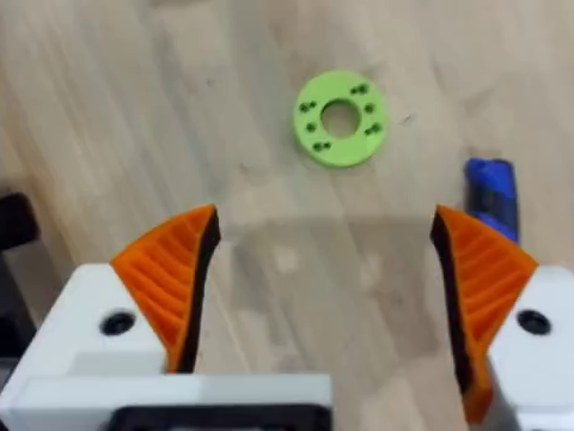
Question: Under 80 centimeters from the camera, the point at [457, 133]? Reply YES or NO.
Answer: YES

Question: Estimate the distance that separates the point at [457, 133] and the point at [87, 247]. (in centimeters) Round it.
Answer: Approx. 37 centimeters

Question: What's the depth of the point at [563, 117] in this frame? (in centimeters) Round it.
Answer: Approx. 41 centimeters

